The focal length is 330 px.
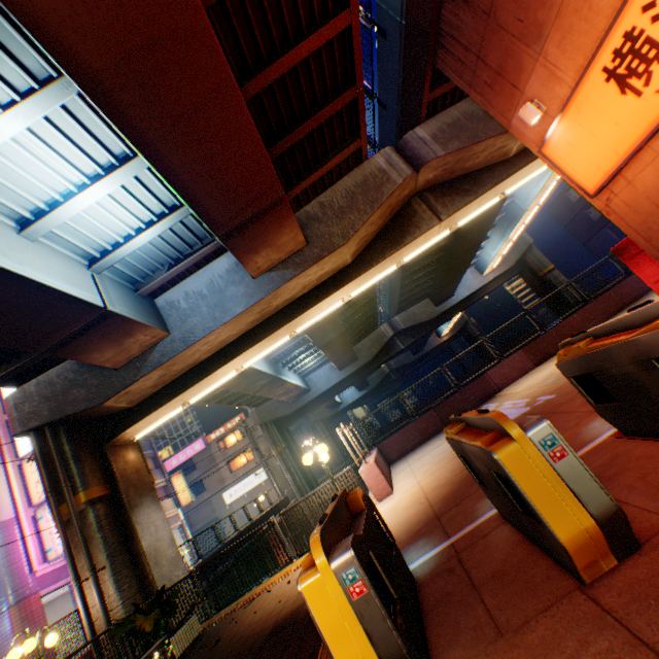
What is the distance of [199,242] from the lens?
34.0 ft

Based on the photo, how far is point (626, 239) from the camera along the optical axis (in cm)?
745

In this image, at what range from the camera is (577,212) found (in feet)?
123

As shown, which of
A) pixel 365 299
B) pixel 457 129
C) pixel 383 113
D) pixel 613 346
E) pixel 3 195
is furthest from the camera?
pixel 365 299

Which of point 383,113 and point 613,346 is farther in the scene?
point 383,113

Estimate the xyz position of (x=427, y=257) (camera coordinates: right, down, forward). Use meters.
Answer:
(7.14, -5.20, 23.92)

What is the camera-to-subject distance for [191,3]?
4.57m

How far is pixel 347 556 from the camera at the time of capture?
7.98 ft

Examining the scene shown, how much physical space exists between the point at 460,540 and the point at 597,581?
1948 millimetres

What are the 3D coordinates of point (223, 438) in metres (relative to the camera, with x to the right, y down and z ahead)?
(-14.34, 14.76, 44.78)

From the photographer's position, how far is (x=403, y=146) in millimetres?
11492

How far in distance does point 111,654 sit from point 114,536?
2889 millimetres

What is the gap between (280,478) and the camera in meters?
41.7

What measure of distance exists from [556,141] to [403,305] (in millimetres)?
23814

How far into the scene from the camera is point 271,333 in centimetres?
1183

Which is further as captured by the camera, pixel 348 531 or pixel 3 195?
pixel 3 195

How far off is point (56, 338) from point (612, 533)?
1078 cm

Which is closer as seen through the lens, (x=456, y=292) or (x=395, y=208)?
(x=395, y=208)

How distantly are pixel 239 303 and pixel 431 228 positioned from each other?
7302 mm

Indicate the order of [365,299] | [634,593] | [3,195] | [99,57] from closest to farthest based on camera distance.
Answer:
[634,593], [99,57], [3,195], [365,299]

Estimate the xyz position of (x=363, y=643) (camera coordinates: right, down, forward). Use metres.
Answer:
(0.24, 2.17, 2.28)

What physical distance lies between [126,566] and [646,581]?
12.9 m

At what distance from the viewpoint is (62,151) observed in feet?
21.5
